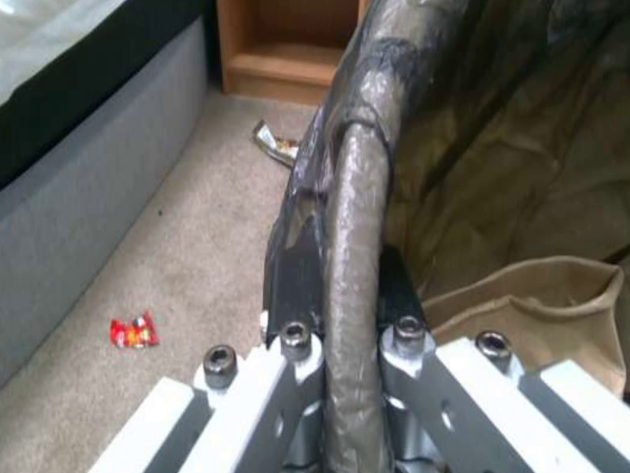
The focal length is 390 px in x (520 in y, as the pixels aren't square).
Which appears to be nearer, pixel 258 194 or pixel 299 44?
pixel 258 194

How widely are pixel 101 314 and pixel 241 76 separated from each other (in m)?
0.715

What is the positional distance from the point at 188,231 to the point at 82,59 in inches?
11.80

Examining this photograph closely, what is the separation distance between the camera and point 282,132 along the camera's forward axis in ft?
3.494

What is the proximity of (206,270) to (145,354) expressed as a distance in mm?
168

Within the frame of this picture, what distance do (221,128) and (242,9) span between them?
0.320m

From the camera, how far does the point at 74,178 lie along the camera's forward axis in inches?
23.62

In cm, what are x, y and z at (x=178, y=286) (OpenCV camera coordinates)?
(-24.8, 6.7, 69.6)

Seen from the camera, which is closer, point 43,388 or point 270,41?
point 43,388

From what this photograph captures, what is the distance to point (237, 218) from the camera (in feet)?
2.715

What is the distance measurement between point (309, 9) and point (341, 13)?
11.0cm

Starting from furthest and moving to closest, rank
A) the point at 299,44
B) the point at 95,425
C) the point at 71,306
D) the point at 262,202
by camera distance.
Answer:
the point at 299,44 → the point at 262,202 → the point at 71,306 → the point at 95,425

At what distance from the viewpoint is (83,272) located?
25.59 inches

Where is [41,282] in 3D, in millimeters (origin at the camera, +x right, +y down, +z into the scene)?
(-415, 52, 567)

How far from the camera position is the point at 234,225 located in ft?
2.676

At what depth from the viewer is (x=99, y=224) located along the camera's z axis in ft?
2.224

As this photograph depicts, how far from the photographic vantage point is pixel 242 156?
980mm

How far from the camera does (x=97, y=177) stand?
65.3cm

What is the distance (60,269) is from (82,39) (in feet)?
0.922

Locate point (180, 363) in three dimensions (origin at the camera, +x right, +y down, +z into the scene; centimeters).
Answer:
(-20.9, 14.7, 59.6)

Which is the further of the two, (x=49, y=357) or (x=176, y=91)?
(x=176, y=91)

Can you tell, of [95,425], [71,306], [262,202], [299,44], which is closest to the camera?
[95,425]

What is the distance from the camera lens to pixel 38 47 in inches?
18.86
